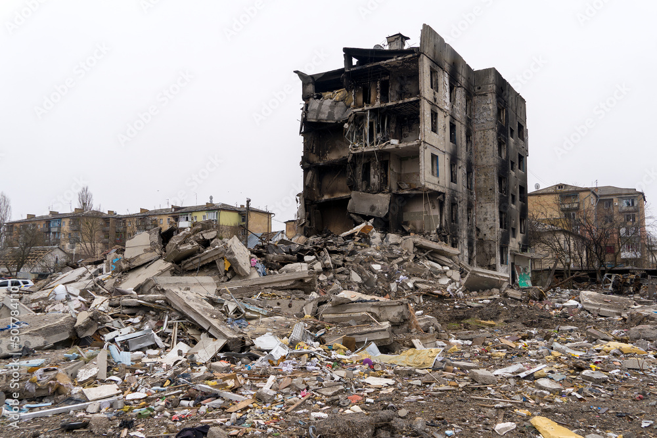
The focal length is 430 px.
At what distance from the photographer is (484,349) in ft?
28.0

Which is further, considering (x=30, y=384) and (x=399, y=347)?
(x=399, y=347)

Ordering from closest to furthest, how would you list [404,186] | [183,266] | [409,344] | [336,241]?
[409,344] < [183,266] < [336,241] < [404,186]

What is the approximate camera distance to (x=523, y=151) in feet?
114

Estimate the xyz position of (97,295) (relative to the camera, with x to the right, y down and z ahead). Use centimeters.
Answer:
(-590, 196, 1108)

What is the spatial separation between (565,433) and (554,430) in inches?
3.7

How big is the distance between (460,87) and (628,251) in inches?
1093

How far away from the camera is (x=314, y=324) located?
900 cm

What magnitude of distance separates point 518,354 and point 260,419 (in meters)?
5.39

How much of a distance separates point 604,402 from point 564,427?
1.29m

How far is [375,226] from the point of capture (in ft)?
77.0

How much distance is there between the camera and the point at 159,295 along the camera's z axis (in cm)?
910

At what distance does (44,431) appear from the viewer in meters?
4.44

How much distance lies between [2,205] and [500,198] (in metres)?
39.1

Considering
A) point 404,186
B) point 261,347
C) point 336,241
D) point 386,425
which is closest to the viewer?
point 386,425

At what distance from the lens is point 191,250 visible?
1252cm

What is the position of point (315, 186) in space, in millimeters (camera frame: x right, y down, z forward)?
(-829, -2125, 28047)

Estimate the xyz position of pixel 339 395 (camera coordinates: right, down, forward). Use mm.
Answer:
(144, 2210, 5422)

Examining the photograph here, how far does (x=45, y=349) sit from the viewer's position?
7219 millimetres

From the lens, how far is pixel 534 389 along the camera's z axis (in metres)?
5.88

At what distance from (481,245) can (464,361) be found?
74.2 feet

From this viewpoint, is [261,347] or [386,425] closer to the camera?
[386,425]

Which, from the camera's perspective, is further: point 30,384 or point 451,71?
point 451,71
